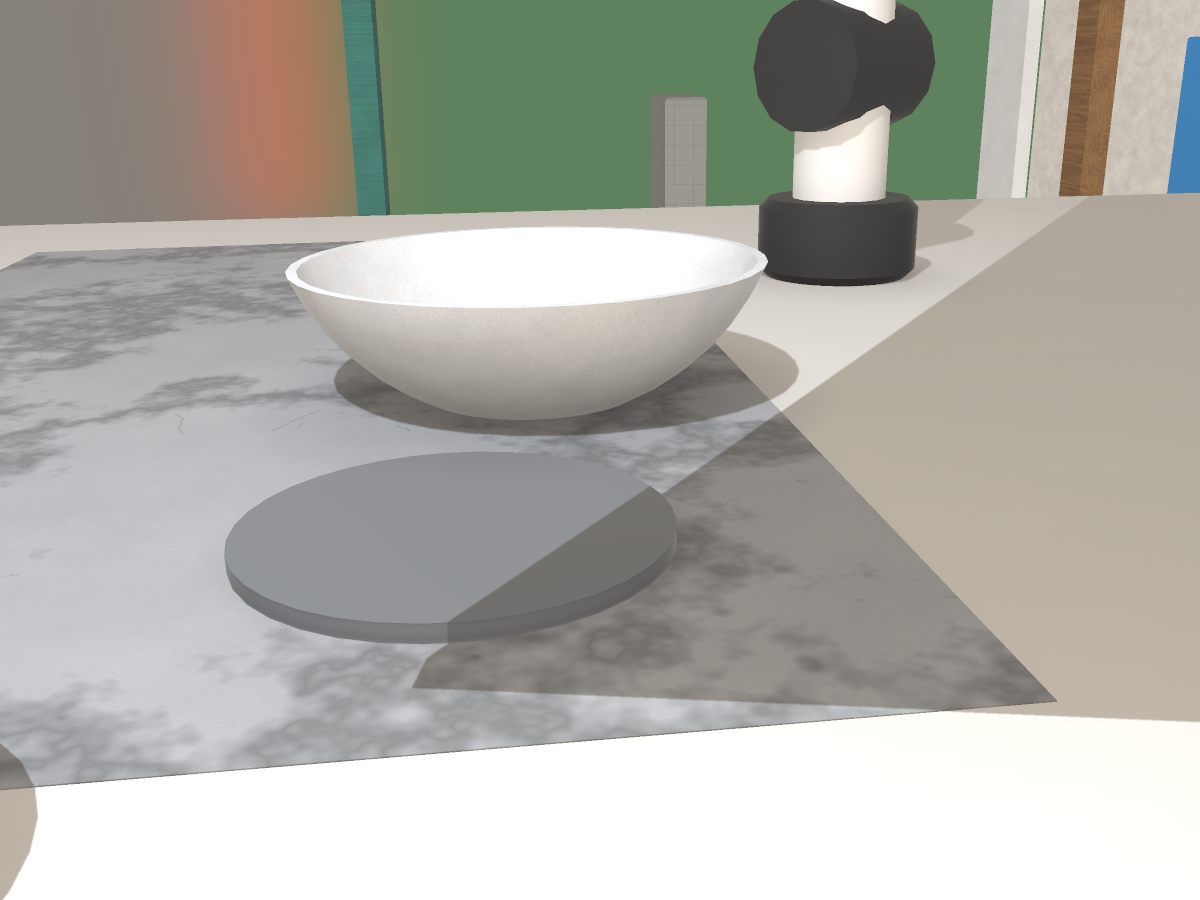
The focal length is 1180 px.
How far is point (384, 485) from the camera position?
27.4 centimetres

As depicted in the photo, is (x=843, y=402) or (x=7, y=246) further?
(x=7, y=246)

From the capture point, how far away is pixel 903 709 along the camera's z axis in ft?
0.607

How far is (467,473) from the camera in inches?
11.05

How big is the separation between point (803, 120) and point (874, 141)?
33 millimetres

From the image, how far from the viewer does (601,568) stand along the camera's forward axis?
228 millimetres

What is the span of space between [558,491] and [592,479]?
0.011m

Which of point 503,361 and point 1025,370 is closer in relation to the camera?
point 503,361

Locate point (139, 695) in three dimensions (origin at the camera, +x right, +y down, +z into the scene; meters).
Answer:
(-0.075, 0.040, 0.193)

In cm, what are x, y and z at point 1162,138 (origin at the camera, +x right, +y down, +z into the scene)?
(218.8, -121.2, 460.1)

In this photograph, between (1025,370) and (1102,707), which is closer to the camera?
(1102,707)

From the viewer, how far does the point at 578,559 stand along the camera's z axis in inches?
9.13

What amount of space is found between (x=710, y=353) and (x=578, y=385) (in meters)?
0.104

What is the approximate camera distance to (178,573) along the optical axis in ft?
0.782

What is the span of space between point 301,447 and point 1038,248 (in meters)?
0.434

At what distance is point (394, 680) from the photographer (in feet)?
0.644

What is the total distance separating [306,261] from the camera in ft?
1.172

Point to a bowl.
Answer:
(528, 340)
